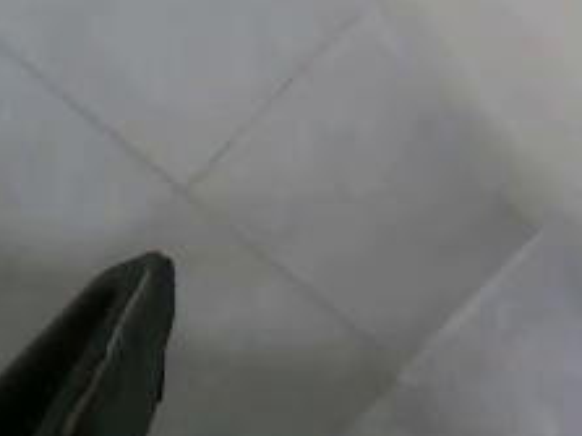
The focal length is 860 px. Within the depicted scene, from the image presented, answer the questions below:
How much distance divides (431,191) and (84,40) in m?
0.345

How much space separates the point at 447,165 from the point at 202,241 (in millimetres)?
235

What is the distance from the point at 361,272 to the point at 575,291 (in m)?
0.244

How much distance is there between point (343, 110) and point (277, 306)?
20.4cm

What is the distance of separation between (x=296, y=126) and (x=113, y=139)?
143 millimetres

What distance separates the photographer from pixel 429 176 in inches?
31.08

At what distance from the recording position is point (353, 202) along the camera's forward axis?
0.766 meters

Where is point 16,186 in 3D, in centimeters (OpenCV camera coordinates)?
(-18.5, -2.0, 63.8)

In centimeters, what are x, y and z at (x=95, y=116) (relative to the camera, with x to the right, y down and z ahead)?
(-12.9, -6.8, 62.6)

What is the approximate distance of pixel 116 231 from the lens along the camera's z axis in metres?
0.688

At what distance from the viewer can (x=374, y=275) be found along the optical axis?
2.734 ft

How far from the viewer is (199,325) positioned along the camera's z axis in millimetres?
789

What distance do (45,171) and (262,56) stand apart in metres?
0.174

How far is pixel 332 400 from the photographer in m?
0.915

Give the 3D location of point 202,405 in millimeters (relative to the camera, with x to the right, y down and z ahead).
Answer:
(-83, 184, 849)

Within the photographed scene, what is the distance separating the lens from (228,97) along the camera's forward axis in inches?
26.02

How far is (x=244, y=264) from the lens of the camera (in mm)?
761

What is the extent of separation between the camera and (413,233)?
823 mm
